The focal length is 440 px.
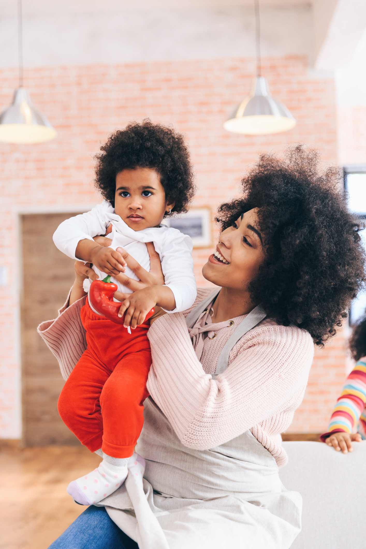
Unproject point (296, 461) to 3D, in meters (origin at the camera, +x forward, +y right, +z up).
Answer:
(1.54, 0.40, -0.66)

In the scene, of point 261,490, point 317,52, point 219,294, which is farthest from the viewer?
point 317,52

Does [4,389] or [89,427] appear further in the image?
[4,389]

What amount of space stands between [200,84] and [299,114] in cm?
104

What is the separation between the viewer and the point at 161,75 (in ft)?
14.5

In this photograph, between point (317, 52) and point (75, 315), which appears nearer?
point (75, 315)

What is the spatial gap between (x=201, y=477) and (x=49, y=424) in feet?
12.4

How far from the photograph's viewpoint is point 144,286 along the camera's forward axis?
127cm

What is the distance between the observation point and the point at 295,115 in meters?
4.36

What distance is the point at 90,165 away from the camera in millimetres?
4480

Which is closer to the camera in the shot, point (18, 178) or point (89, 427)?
point (89, 427)

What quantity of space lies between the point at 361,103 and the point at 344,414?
166 inches

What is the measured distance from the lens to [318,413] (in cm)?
422

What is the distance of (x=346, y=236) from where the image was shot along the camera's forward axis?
1282 millimetres

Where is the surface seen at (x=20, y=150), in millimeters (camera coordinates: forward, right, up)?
(4520, -1683, 1282)

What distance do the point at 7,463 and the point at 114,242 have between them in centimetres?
357

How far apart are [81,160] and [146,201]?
3396mm

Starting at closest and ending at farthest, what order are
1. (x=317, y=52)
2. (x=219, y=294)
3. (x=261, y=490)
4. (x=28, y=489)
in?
1. (x=261, y=490)
2. (x=219, y=294)
3. (x=28, y=489)
4. (x=317, y=52)

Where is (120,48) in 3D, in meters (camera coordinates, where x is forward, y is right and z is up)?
(4.45, -0.64, 2.31)

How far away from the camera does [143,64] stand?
14.5 feet

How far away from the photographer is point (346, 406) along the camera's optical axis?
1762 millimetres

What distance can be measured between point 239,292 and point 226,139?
3376mm

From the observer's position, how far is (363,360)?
1.94 m
